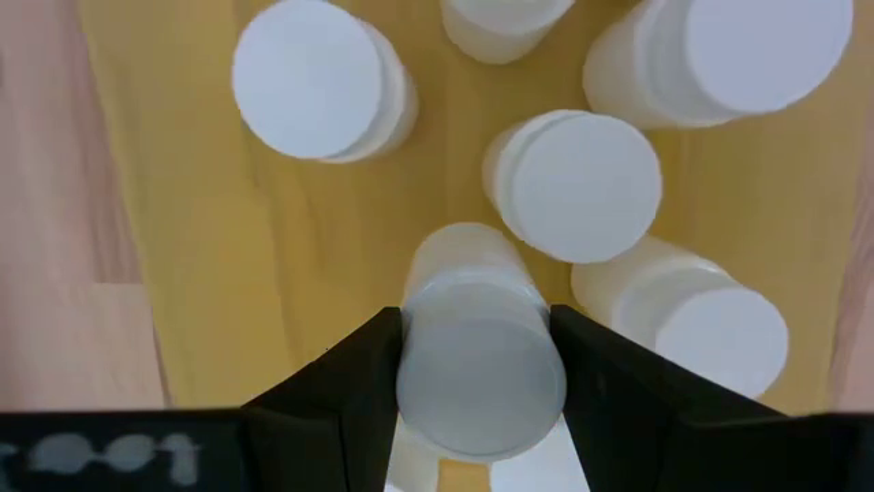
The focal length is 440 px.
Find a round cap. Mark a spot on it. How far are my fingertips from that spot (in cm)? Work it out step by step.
Where the fingertips would meet: pixel (481, 328), depth ≈ 11.0 cm
Round cap: pixel (307, 66), depth ≈ 10.1 cm
Ahead = object depth - fingertip depth = 10.1 - 11.0 = -0.9 cm
Right of the fingertips ≈ -4.1 cm
Down from the fingertips ≈ -6.2 cm
Total distance = √(ahead² + right² + down²) = √((-0.9)² + (-4.1)² + (-6.2)²) = 7.5 cm
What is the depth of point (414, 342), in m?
0.088
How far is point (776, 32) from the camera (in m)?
0.093
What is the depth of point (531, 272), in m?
0.182
